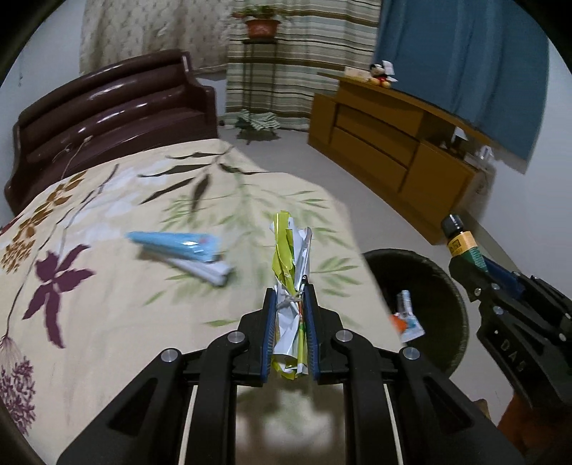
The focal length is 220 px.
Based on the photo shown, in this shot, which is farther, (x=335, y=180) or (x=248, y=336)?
(x=335, y=180)

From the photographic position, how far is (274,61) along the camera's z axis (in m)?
1.439

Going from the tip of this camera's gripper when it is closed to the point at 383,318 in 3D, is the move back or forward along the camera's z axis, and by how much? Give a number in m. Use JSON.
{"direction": "forward", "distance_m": 0.019}

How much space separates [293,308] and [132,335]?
0.406 feet

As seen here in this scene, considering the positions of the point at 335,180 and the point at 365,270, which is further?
the point at 335,180

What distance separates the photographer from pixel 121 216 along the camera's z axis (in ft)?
0.656

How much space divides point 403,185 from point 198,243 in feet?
4.072

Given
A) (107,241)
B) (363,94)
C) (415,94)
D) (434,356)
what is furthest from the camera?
(415,94)

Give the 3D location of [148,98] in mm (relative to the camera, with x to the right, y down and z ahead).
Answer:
(-1255, -1265, 1343)

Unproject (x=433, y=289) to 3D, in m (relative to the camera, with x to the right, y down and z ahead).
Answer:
(0.249, 0.085, 0.315)

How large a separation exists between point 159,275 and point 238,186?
0.143m

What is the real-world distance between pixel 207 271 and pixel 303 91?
2118mm

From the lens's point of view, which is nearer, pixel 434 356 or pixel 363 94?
pixel 434 356

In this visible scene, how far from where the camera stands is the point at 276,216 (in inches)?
5.12

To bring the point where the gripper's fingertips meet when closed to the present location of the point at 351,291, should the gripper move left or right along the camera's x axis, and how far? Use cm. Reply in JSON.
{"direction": "right", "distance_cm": 4.9}

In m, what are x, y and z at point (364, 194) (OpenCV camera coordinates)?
(0.485, -0.296, 1.340)

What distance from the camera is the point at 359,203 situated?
1.270m

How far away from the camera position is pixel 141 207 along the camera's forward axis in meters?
0.213

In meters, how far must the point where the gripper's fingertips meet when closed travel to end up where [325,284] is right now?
0.045

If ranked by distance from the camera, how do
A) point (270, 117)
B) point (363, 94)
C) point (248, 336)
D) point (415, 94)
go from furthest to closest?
point (270, 117), point (415, 94), point (363, 94), point (248, 336)

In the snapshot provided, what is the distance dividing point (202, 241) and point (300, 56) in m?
2.116

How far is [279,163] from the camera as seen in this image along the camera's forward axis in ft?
5.025

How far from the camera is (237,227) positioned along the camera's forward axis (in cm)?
20.4

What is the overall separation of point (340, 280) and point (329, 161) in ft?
5.292

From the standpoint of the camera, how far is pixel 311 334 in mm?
81

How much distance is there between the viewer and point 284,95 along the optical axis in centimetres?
173.2

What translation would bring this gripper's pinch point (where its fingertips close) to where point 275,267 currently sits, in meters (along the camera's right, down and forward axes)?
(-0.008, -0.020, -0.010)
